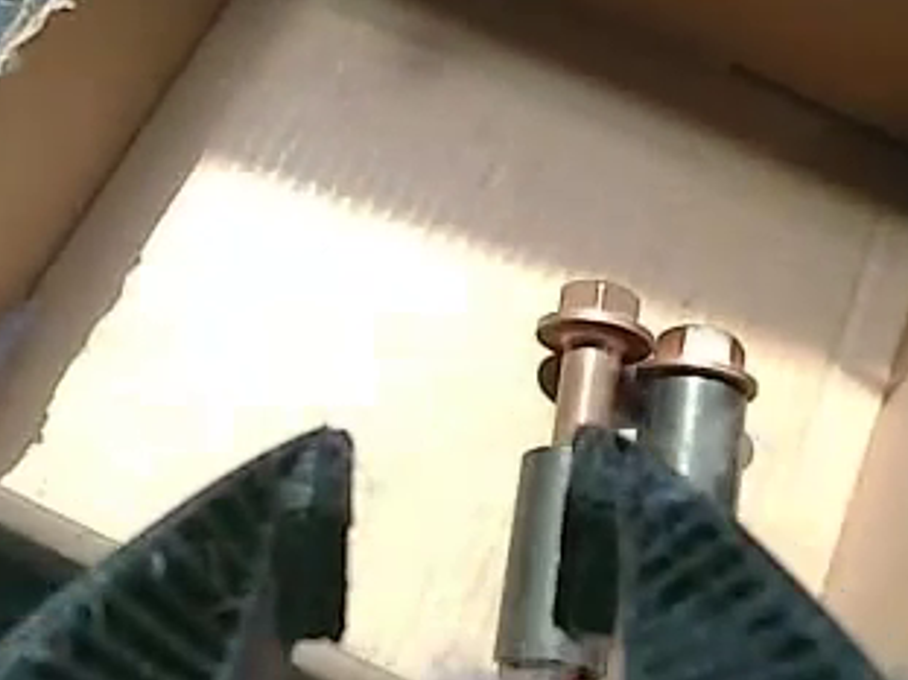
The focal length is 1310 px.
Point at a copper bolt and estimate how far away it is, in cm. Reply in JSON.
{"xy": [591, 334], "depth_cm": 22.7}
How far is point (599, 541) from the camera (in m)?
0.11
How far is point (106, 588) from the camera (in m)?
0.10
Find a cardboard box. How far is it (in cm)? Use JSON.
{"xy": [424, 42], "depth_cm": 27.1}
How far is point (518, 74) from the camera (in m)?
0.27
